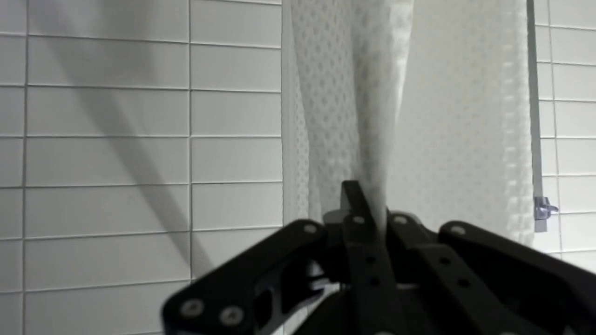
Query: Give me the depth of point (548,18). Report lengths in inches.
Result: 26.3 in
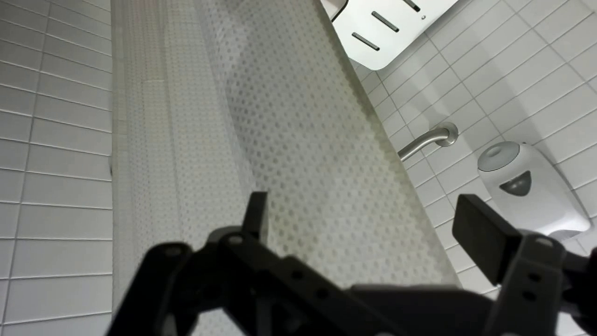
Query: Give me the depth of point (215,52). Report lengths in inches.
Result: 11.4 in
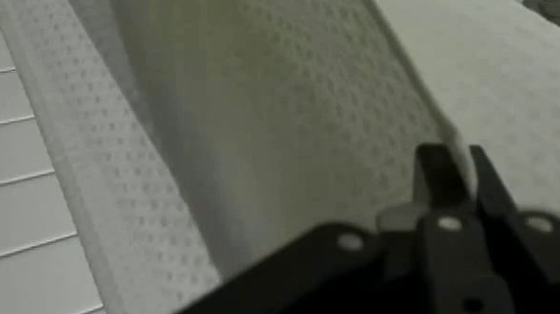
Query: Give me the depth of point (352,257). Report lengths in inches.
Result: 4.5 in
